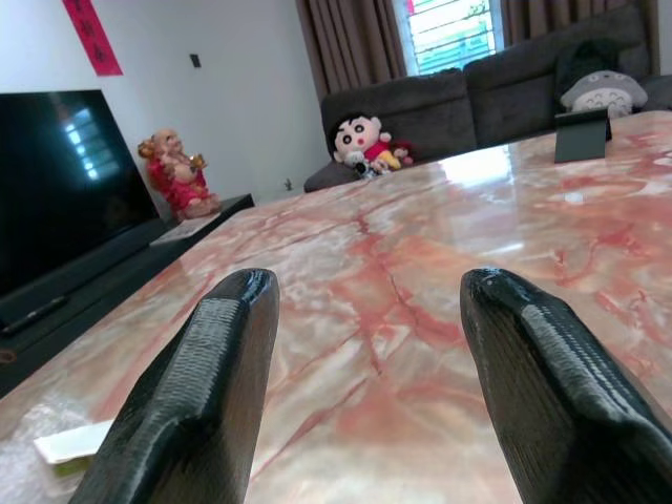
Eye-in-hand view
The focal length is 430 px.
ok so pixel (512, 287) and pixel (201, 264), which one is further away from the camera in this shot
Reply in plain English.
Of the pair pixel (512, 287) and pixel (201, 264), the one farther out is pixel (201, 264).
What's the straight distance from pixel (414, 353) over to pixel (175, 298)? Reply in plain English.
The estimated distance from pixel (175, 298) to pixel (414, 353) is 0.368 m.
Is pixel (414, 353) nearer to the point the photo was taken from than pixel (418, 185)? Write 1 for yes and 0 for no.
1
